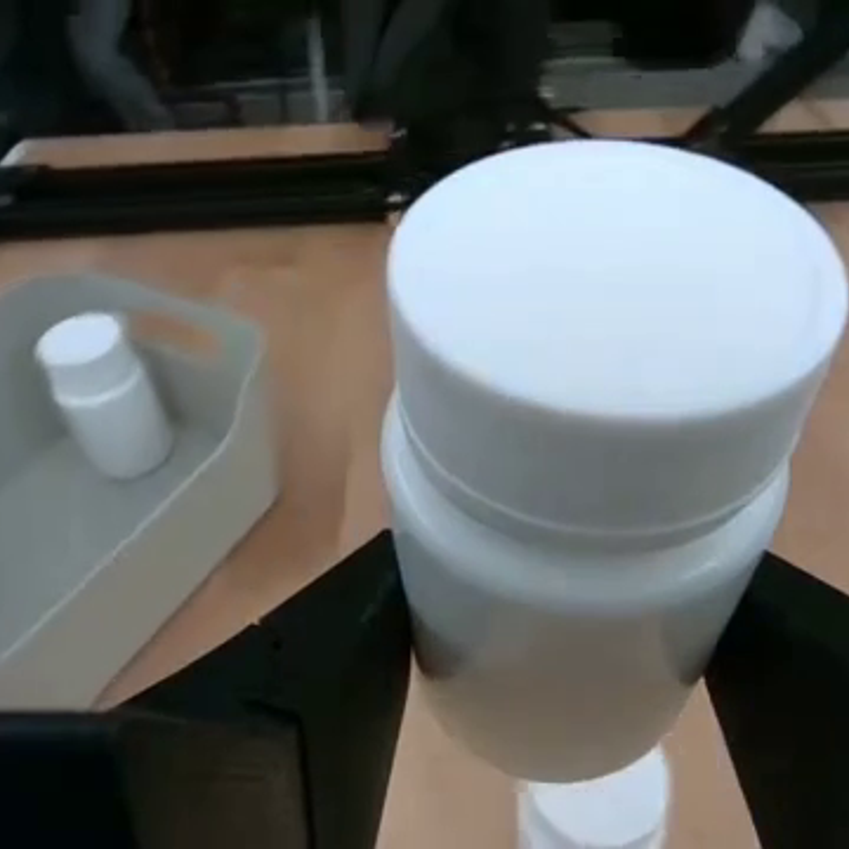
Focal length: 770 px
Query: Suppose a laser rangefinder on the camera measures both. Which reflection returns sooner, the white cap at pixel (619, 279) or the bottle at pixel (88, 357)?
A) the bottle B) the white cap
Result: B
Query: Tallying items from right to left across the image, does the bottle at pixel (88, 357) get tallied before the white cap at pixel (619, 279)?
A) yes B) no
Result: B
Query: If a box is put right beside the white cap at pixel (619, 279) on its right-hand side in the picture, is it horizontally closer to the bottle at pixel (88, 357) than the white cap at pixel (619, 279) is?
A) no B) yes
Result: A
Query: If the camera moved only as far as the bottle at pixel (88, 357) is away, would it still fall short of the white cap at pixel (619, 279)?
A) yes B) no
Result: B
